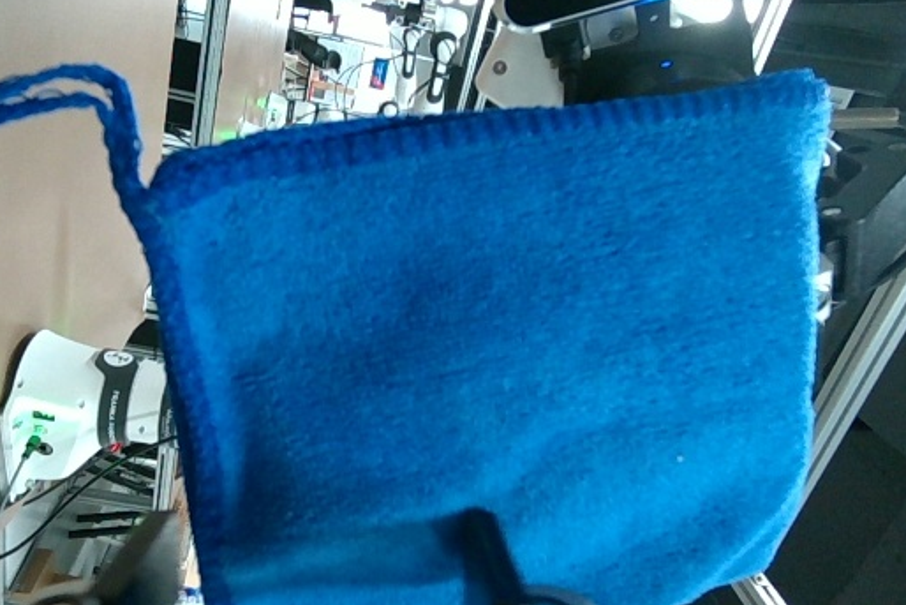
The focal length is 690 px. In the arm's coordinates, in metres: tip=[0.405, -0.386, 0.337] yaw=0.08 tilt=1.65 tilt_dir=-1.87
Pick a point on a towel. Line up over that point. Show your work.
Towel: pixel (540, 318)
Going straight down, the gripper lands at: (320, 567)
Error right in the picture ≈ 0.069 m
Error up in the picture ≈ -0.014 m (measured in the arm's xy plane; from this camera angle, the point appears above the landing spot)
Picture right, in the arm's axes = (cos(yaw), sin(yaw)) = (cos(0.08), sin(0.08)) = (0.997, 0.080)
Picture up, in the arm's axes = (-sin(yaw), cos(yaw)) = (-0.080, 0.997)
Move = error right × picture right + error up × picture up = 0.069 × (0.997, 0.080) + (-0.014) × (-0.080, 0.997) = (0.070, -0.008) m
New position = tip + move = (0.405, -0.386) + (0.070, -0.008) = (0.475, -0.394) m
Length of the move = √(0.070² + (-0.008)²) = 0.070 m
Already lined up (within 0.02 m)? 0.070 ≥ 0.02, so no
